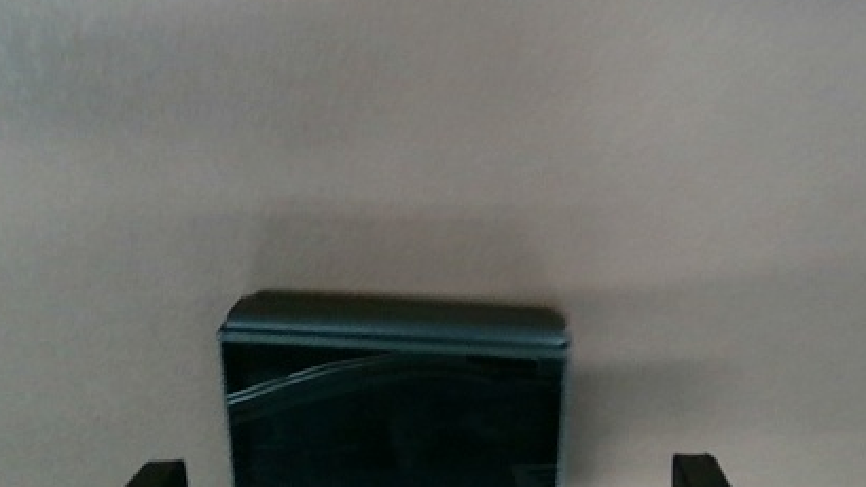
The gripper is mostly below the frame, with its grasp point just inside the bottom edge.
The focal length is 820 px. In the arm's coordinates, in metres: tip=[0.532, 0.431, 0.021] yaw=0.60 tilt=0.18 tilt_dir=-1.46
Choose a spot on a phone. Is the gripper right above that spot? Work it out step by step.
Phone: at (392, 424)
Spot straight below the gripper: (435, 457)
Gap right in the image ≈ -0.008 m
Gap up in the image ≈ 0.008 m
Image right, in the arm's axes = (cos(yaw), sin(yaw)) = (cos(0.60), sin(0.60)) = (0.825, 0.565)
Image up, in the arm's axes = (-sin(yaw), cos(yaw)) = (-0.565, 0.825)
Move = gap right · image right + gap up · image up = -0.008 · (0.825, 0.565) + 0.008 · (-0.565, 0.825) = (-0.011, 0.002) m
Goal = tip + move = (0.532, 0.431) + (-0.011, 0.002) = (0.521, 0.433) m
Distance to move = √((-0.011)² + 0.002²) = 0.011 m
Lined up (within 0.02 m)? 0.011 < 0.02, so yes
